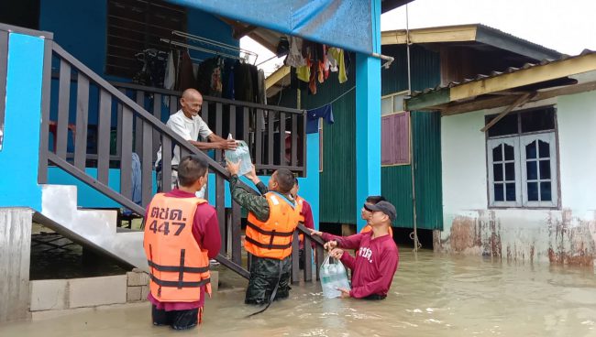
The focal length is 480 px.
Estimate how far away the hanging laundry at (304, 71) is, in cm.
770.3
